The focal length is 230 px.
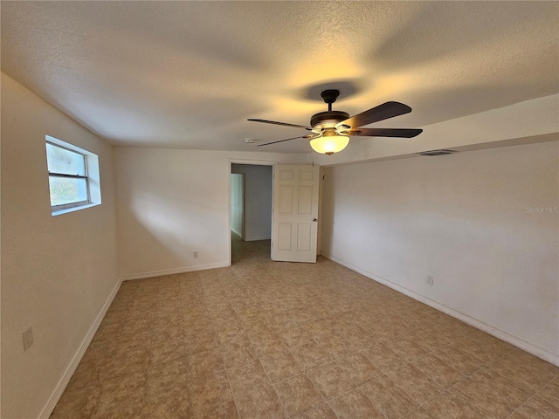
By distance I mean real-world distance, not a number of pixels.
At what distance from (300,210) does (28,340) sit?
3848 millimetres

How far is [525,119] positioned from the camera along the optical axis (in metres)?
1.83

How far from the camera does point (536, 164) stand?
7.11ft

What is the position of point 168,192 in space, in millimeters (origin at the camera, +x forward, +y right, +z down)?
(3908, -1882, -288)

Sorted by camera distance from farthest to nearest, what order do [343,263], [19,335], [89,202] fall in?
[343,263] > [89,202] > [19,335]

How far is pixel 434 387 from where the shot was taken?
6.00 ft

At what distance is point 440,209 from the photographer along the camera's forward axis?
2945mm

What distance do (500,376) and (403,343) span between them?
73 centimetres

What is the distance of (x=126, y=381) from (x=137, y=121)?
7.48 feet

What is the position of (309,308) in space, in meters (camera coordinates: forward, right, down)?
(2.96, 0.39, 1.27)

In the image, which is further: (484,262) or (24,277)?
(484,262)

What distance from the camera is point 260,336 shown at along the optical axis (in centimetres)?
241

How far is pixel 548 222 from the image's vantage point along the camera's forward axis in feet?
7.00

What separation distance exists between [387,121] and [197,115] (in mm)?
1853

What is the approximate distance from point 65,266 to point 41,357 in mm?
661

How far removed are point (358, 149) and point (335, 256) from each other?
7.52 feet

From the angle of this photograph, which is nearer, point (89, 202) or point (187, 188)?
point (89, 202)

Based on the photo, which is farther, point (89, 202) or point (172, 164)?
point (172, 164)

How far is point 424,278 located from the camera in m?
3.16

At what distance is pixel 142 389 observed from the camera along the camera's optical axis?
1.77 metres

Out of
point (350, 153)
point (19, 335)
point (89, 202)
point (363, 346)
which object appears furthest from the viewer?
point (350, 153)

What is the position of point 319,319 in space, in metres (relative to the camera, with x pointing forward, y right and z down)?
(2.73, 0.47, 1.30)

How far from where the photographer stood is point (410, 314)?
9.38ft
